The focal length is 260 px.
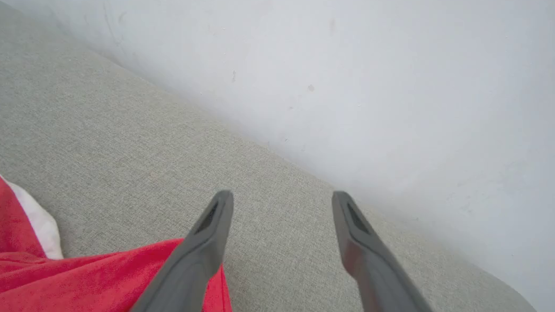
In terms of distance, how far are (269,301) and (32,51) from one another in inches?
16.08

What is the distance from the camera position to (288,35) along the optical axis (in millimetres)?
365

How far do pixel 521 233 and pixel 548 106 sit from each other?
0.629 ft

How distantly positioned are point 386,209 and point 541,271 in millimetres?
247

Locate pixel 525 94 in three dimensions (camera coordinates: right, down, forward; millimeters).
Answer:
(265, -67, 270)

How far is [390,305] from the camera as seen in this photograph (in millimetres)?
61

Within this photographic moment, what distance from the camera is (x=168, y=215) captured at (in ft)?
0.69

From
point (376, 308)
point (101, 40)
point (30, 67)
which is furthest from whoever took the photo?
point (101, 40)

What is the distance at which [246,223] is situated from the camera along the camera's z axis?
0.23 meters

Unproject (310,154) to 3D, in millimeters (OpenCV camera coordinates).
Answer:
(57, -3, 453)

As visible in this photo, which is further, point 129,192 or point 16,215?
point 129,192

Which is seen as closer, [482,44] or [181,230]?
[181,230]

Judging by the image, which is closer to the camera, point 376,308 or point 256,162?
point 376,308

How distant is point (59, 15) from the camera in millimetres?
574

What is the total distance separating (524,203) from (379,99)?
23.9 centimetres

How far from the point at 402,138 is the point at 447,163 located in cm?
6.8

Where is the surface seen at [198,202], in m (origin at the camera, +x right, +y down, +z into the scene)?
(-0.069, 0.040, 0.228)

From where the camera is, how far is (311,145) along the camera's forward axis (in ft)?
1.45

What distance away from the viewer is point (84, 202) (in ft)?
0.66

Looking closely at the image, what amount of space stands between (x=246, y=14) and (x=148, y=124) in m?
0.21

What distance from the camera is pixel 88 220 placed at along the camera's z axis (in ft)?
0.62

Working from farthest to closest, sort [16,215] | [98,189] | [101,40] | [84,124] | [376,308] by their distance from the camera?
[101,40] → [84,124] → [98,189] → [16,215] → [376,308]

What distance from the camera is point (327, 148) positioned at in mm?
431
